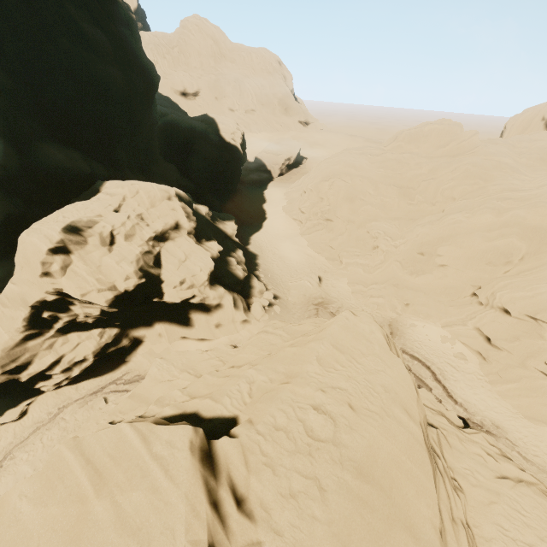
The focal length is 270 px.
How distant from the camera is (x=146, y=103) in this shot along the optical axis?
31.3 metres

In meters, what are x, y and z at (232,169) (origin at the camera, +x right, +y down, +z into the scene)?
(-6.73, -16.85, 44.38)

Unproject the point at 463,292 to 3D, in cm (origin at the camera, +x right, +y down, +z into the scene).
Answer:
(1755, 177, 2523)

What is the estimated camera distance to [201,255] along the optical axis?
72.3ft

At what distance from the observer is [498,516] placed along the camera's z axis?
31.0ft

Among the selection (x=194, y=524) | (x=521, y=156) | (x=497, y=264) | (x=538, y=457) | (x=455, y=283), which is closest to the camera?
(x=194, y=524)

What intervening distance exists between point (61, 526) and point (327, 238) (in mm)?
33690

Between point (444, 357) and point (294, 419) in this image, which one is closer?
point (294, 419)

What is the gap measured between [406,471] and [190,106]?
88454 mm

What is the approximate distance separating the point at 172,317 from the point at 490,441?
2096cm

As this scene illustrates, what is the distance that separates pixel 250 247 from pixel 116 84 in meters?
22.2

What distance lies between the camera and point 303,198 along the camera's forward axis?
3888cm

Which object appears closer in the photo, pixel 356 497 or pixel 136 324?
pixel 356 497

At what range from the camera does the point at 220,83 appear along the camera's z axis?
2889 inches

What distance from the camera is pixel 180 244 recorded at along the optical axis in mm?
21672

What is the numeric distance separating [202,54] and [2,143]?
241 feet

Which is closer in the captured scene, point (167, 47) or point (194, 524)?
point (194, 524)

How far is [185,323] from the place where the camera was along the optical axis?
2200 centimetres

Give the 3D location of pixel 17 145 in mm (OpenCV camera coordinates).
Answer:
(-21059, -10512, 22500)

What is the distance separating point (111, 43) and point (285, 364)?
1435 inches

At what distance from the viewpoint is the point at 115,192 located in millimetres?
21172

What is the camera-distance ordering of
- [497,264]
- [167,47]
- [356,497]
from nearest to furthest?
[356,497], [497,264], [167,47]

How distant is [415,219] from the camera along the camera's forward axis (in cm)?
2980
